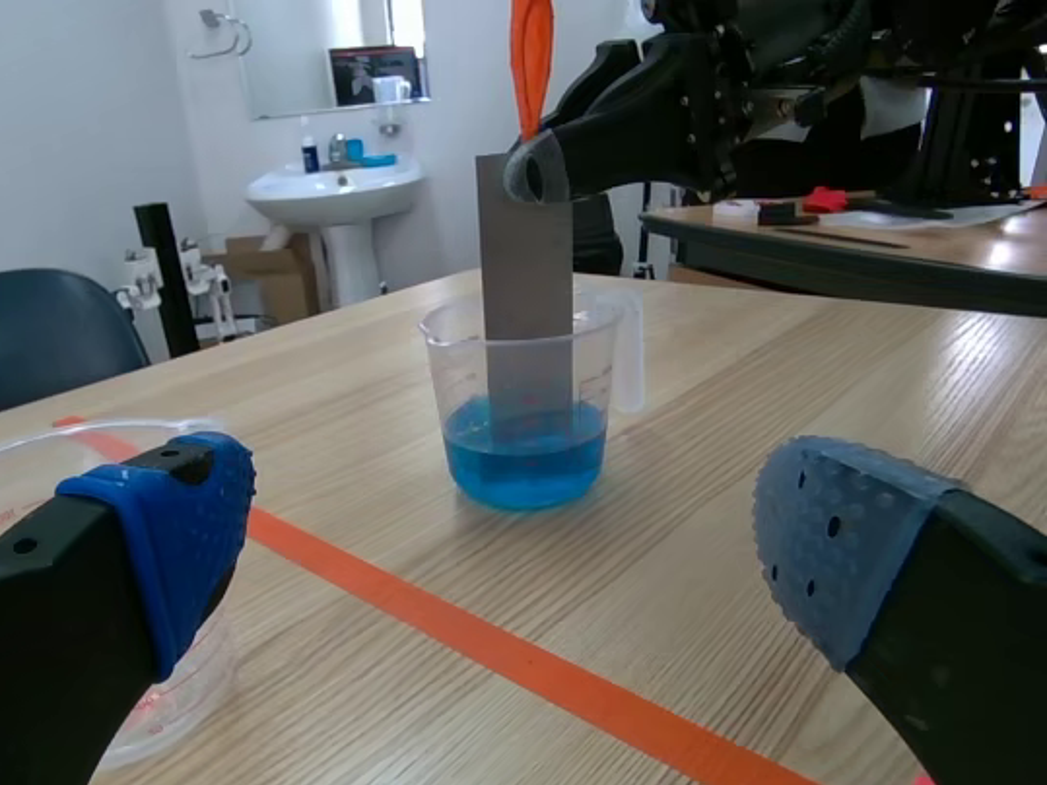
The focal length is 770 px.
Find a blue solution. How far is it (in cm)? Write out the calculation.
Pixel: (531, 465)
Endpoints: (448, 450), (601, 459)
Size in the image = √((601 - 448)² + (459 - 450)²) = 153 px
Real size ≈ 7.2 cm
Depth = focal length × real size / size in the image = 770 × 7.2 / 153 = 36.2 cm
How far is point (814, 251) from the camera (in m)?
0.822
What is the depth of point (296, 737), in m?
0.242
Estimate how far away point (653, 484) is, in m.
0.377
